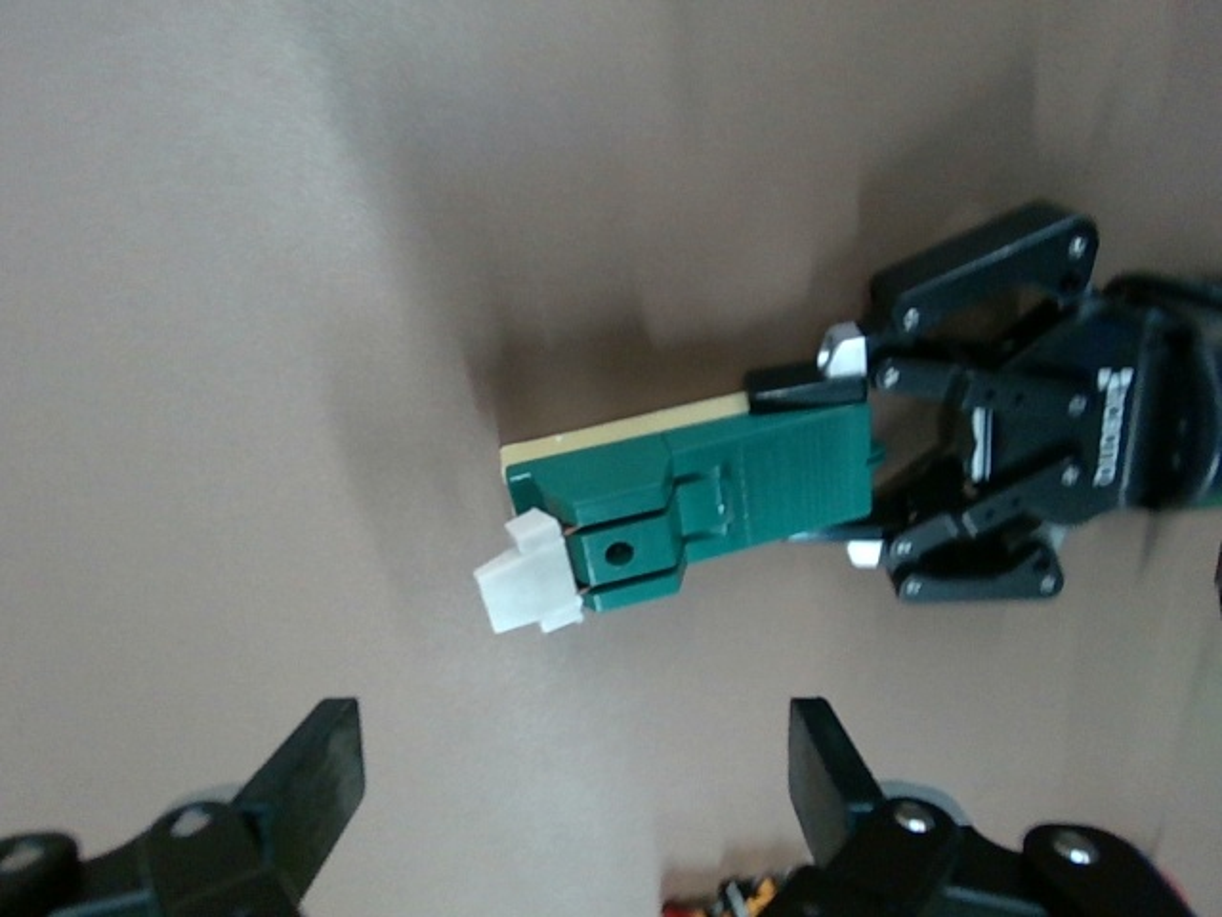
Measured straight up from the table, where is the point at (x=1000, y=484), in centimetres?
About 3.8 centimeters

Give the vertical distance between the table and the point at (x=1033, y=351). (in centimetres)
About 3.6 centimeters

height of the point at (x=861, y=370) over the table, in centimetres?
About 2.7 centimeters

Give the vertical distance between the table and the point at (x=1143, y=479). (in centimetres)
About 5.0 centimeters

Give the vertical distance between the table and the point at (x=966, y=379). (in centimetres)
About 3.8 centimeters

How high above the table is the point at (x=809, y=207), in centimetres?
About 0.0 centimeters

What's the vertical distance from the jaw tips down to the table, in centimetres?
About 10.6 centimeters

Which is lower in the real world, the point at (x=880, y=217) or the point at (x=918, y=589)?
The point at (x=880, y=217)

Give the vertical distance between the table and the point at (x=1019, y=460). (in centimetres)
About 3.8 centimeters

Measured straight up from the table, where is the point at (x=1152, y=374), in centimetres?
About 4.8 centimeters

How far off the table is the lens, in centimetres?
About 22.9 centimeters

